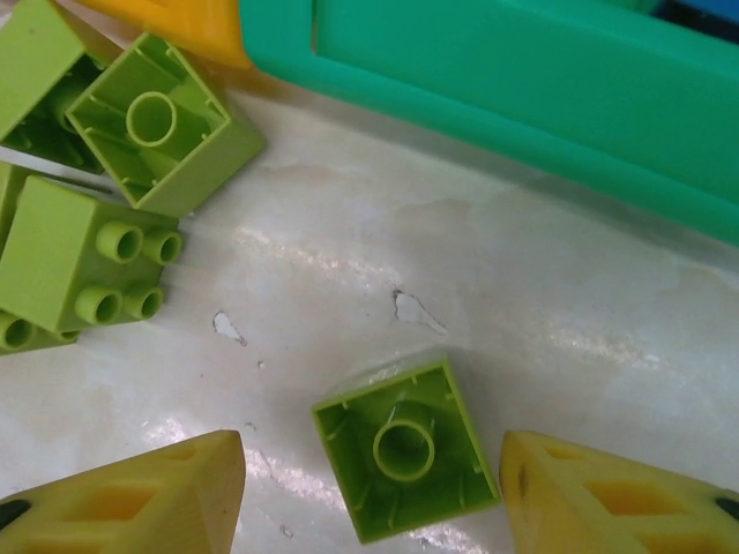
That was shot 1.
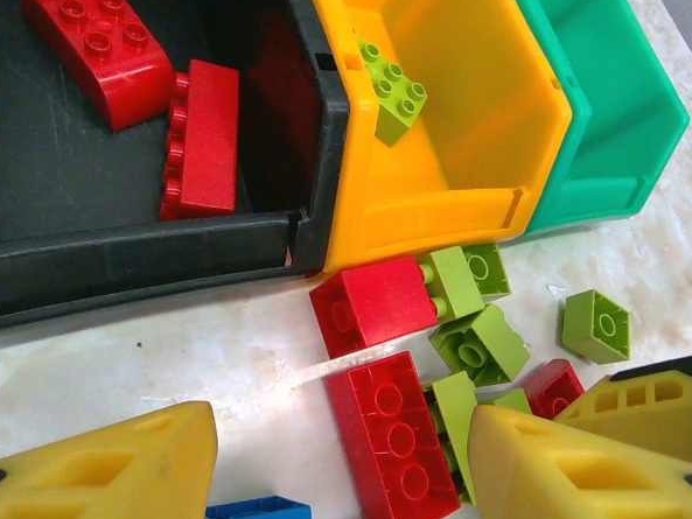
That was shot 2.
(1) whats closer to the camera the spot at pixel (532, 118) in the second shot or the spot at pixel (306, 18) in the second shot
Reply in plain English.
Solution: From the camera's viewpoint, the closer of the spot at pixel (532, 118) in the second shot and the spot at pixel (306, 18) in the second shot is the spot at pixel (306, 18) in the second shot.
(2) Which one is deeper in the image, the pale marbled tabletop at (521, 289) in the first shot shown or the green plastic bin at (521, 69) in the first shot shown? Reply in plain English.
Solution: Of the green plastic bin at (521, 69) in the first shot shown and the pale marbled tabletop at (521, 289) in the first shot shown, the camera is farther from the pale marbled tabletop.
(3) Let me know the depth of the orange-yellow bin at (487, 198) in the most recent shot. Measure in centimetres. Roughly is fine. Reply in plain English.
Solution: In camera coordinates, the orange-yellow bin at (487, 198) in the most recent shot has a depth of 22 cm.
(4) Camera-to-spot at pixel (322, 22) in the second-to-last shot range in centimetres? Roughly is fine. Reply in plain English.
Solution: Relative to the camera, the spot at pixel (322, 22) in the second-to-last shot sits at a depth of 8 cm.
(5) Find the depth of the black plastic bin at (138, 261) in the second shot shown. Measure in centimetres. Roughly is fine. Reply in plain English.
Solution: The distance from the camera to the black plastic bin at (138, 261) in the second shot shown is 14 cm.
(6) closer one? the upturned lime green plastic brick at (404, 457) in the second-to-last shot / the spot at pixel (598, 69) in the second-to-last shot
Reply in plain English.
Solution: Of the upturned lime green plastic brick at (404, 457) in the second-to-last shot and the spot at pixel (598, 69) in the second-to-last shot, the one in front from the camera's view is the spot at pixel (598, 69) in the second-to-last shot.
